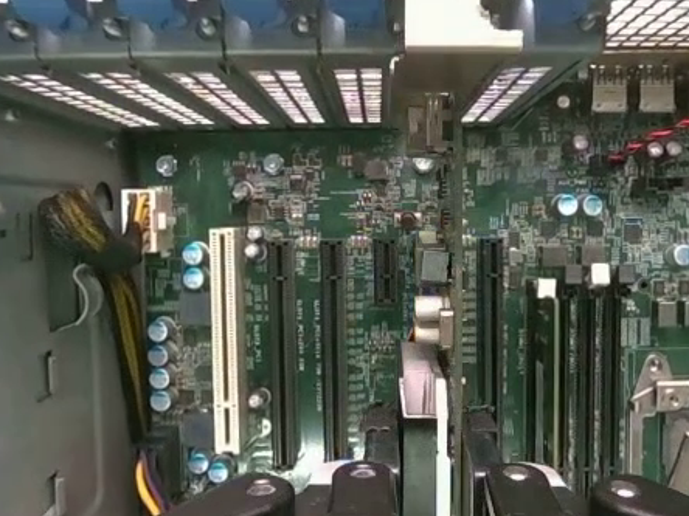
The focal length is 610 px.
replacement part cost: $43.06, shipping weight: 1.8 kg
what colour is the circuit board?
the circuit board is green.
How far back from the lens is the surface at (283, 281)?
Approx. 243 millimetres.
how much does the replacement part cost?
$43.06
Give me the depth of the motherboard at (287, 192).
Approx. 245 millimetres.
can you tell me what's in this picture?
it's a view down into an open computer case, with a circuit board full of slots and capacitors, a bundle of cables on the left, and dark gripper fingers at the bottom.
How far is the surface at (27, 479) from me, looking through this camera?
Approx. 185 millimetres.
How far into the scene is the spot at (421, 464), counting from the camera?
Approx. 135 millimetres.
